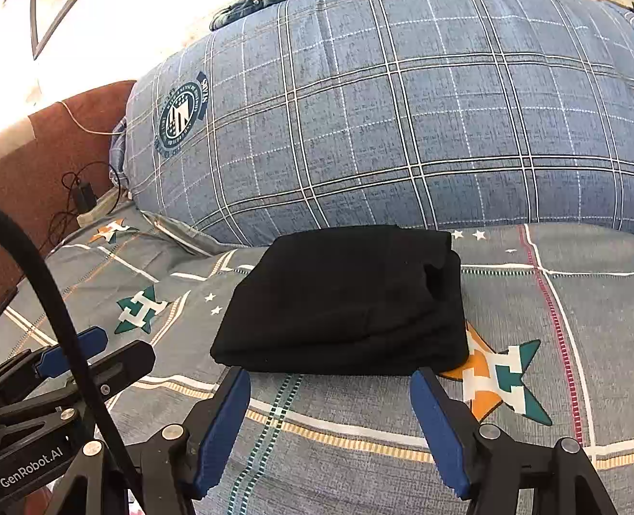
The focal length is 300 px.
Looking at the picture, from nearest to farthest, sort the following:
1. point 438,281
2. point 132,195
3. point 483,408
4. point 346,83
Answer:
point 483,408, point 438,281, point 346,83, point 132,195

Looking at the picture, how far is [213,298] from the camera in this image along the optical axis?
39.1cm

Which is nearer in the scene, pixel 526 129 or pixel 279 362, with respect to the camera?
pixel 279 362

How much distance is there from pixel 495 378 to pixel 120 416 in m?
0.359

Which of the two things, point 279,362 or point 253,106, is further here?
point 253,106

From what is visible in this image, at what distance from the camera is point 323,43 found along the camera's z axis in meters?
0.367

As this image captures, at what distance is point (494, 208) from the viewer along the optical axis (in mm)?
349

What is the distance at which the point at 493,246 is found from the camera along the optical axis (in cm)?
32.1

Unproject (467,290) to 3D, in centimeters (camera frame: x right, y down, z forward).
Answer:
(14.9, 2.9, 26.7)

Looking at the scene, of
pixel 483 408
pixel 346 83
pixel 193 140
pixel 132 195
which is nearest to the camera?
pixel 483 408

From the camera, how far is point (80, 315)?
352 millimetres

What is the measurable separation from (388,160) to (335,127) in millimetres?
90

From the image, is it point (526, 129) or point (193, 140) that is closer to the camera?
point (526, 129)

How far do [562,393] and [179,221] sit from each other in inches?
24.05

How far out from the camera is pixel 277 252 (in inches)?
11.65

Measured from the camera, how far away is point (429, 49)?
319 mm

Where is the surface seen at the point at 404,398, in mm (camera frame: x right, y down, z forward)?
(63, 99, 188)

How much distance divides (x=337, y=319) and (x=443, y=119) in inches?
12.23

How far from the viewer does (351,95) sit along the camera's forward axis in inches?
14.79

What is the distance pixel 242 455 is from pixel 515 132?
0.465 meters

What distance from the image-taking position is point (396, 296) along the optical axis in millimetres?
192

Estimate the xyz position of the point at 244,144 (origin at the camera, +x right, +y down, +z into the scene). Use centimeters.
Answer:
(-11.7, -18.6, 44.9)

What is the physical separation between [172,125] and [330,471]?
1.967ft
